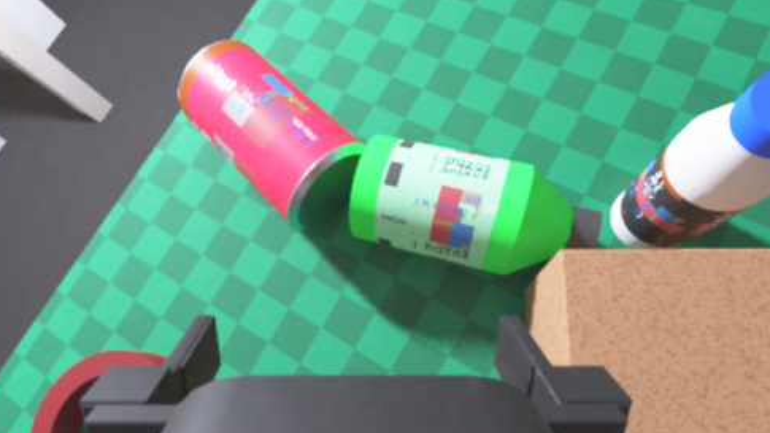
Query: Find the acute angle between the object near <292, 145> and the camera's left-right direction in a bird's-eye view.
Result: 46 deg.
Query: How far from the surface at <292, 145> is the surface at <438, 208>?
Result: 8.9 cm.
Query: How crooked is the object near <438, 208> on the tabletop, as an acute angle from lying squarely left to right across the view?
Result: 17 deg.
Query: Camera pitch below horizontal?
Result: 69 deg.
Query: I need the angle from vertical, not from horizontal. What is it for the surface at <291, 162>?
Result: 75 deg.
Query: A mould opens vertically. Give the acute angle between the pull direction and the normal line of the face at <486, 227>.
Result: 33 deg.
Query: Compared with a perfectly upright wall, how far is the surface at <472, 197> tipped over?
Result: 82 deg.
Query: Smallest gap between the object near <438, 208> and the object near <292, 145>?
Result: 0.5 cm.
